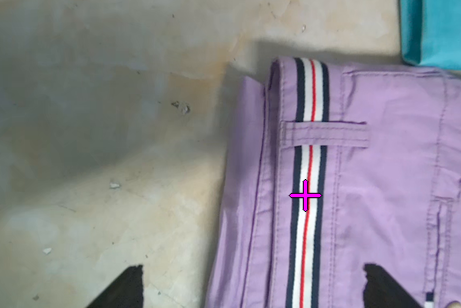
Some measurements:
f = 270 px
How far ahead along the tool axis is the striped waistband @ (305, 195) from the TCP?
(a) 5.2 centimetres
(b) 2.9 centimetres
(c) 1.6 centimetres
a
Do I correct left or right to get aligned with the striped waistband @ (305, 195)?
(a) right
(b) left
a
